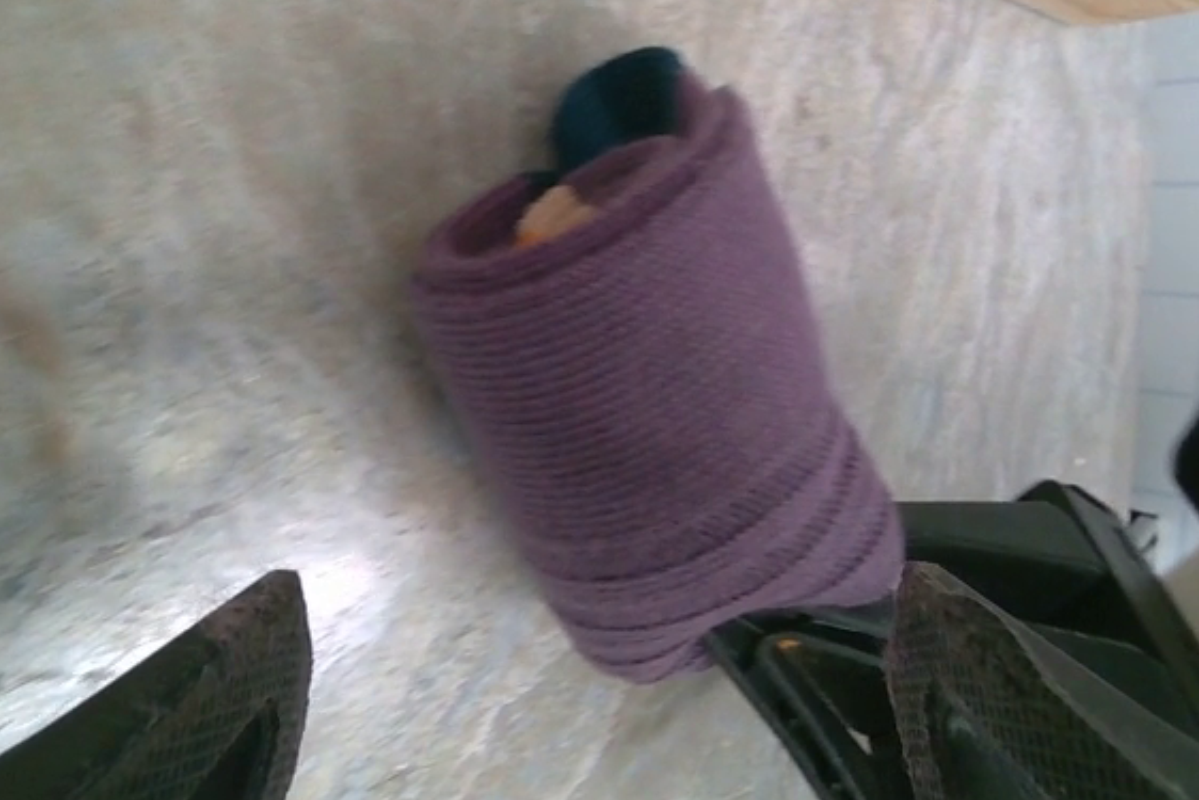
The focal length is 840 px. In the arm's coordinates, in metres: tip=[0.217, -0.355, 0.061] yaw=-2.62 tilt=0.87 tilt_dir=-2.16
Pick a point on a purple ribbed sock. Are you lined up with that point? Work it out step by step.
Purple ribbed sock: pixel (681, 470)
Going straight down, the gripper lands at: (354, 503)
Gap right in the picture ≈ 0.025 m
Gap up in the picture ≈ 0.009 m
Picture right, in the arm's axes = (cos(yaw), sin(yaw)) = (cos(-2.62), sin(-2.62)) = (-0.867, -0.498)
Picture up, in the arm's axes = (-sin(yaw), cos(yaw)) = (0.498, -0.867)
Move = gap right × picture right + gap up × picture up = 0.025 × (-0.867, -0.498) + 0.009 × (0.498, -0.867) = (-0.017, -0.020) m
New position = tip + move = (0.217, -0.355) + (-0.017, -0.020) = (0.200, -0.375) m
Length of the move = √((-0.017)² + (-0.020)²) = 0.026 m
Lined up (within 0.02 m)? 0.026 ≥ 0.02, so no
